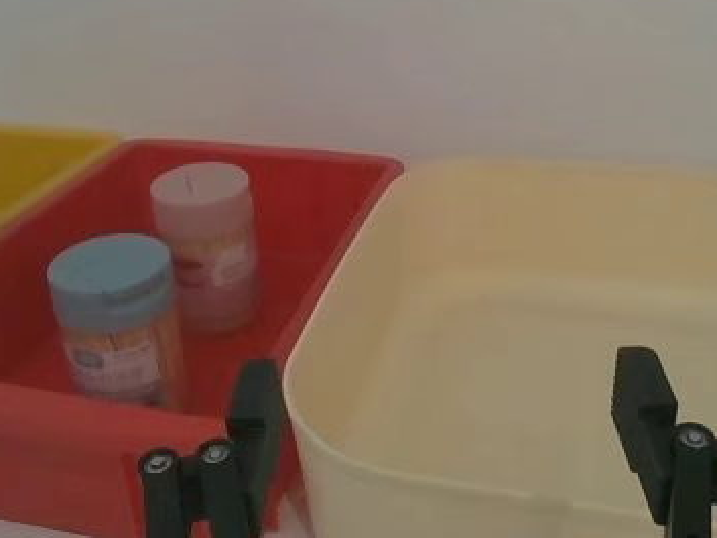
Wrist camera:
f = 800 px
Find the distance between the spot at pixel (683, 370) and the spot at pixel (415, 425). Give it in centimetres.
Approximately 13.7 centimetres.
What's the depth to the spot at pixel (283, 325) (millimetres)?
Approximately 436 millimetres.
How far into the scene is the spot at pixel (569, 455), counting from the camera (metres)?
Approximately 0.351 metres.
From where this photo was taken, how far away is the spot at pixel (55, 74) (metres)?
Approximately 0.573 metres.
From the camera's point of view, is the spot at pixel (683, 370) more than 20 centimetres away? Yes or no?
Yes.
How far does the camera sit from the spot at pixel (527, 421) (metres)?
Approximately 0.368 metres.
